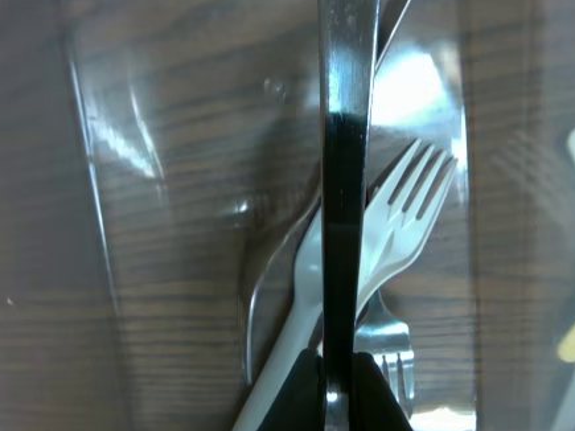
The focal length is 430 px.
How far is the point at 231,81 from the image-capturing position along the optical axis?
0.597 ft

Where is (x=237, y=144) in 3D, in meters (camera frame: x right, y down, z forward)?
(-0.021, -0.030, 0.186)

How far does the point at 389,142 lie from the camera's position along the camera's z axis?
0.593ft

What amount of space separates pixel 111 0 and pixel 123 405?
0.176m

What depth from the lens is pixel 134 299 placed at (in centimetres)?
20.0

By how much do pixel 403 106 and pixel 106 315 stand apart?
0.160 meters

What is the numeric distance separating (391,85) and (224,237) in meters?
0.097

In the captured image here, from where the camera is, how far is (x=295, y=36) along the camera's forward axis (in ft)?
0.581

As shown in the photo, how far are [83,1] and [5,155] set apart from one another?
7.1 centimetres

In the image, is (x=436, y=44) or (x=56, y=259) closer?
(x=436, y=44)

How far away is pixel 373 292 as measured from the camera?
0.582 ft

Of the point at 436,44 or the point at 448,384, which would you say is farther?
the point at 448,384

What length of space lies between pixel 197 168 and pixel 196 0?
68 millimetres

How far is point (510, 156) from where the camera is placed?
17.8 centimetres

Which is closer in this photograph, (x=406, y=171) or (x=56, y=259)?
(x=406, y=171)

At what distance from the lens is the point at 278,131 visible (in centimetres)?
18.4

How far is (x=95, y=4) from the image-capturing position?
0.595ft

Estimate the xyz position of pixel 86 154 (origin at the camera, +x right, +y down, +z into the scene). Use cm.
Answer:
(-8.3, -2.6, 19.1)

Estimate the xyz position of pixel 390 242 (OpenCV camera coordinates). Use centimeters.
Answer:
(4.2, 1.1, 16.9)

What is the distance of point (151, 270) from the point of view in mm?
197

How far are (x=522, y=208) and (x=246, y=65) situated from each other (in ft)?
0.443
